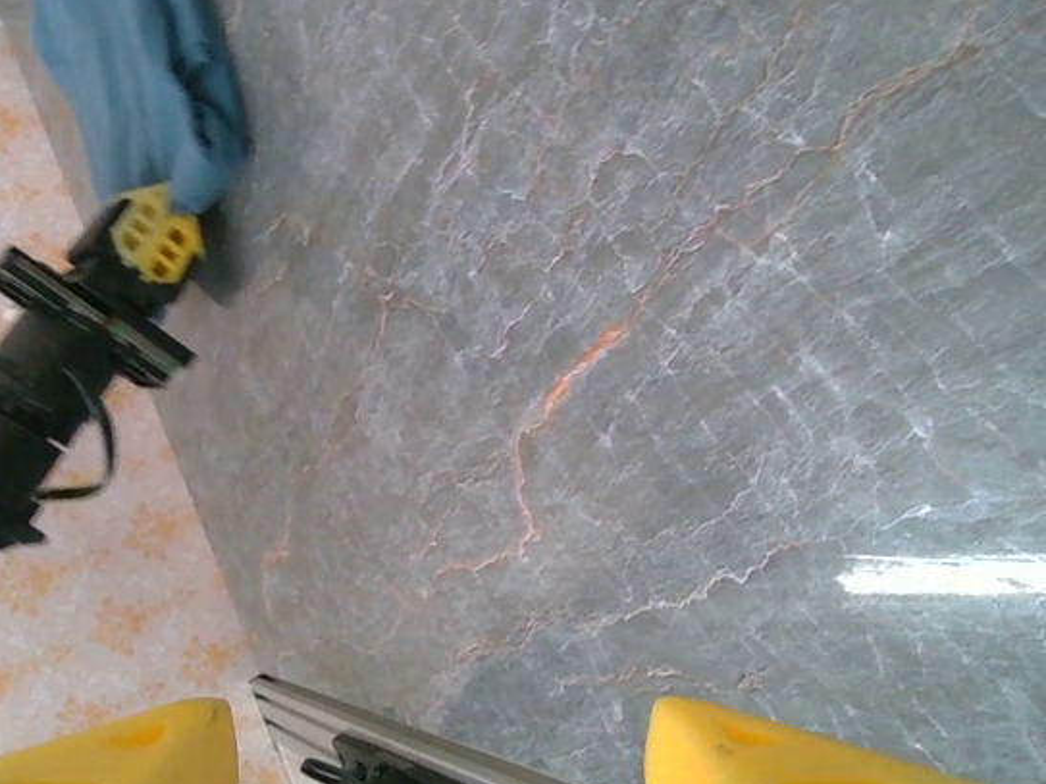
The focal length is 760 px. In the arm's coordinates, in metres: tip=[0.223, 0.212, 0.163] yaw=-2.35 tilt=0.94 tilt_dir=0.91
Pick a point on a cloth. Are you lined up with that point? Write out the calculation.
Cloth: at (141, 60)
Going straight down, the gripper lands at: (966, 401)
Offset right in the image ≈ -0.379 m
Offset up in the image ≈ 0.050 m
Image right, in the arm's axes = (cos(yaw), sin(yaw)) = (cos(-2.35), sin(-2.35)) = (-0.703, -0.711)
Image up, in the arm's axes = (-sin(yaw), cos(yaw)) = (0.711, -0.703)
Move = offset right * image right + offset up * image up = -0.379 * (-0.703, -0.711) + 0.050 * (0.711, -0.703) = (0.302, 0.234) m
Target = tip + move = (0.223, 0.212) + (0.302, 0.234) = (0.525, 0.446) m
Distance to move = sqrt(0.302^2 + 0.234^2) = 0.382 m
Lined up (within 0.02 m)? 0.382 >= 0.02, so no
